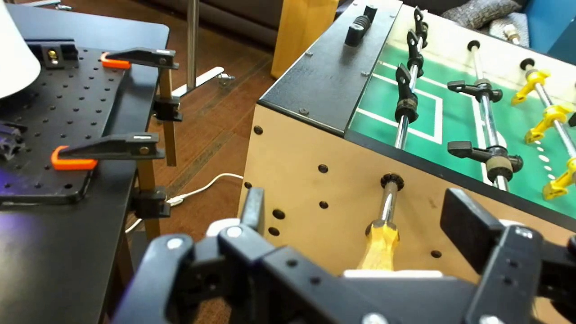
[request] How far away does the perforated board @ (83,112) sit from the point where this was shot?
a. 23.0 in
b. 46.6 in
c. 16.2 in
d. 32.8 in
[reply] c
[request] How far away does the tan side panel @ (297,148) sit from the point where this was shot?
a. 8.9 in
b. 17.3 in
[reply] b
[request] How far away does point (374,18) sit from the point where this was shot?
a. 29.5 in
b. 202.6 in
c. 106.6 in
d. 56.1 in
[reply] a
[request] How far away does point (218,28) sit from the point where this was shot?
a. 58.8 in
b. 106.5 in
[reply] b
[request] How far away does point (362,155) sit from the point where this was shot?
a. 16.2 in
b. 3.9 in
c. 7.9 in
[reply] a
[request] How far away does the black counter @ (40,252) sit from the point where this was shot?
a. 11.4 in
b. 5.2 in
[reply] a
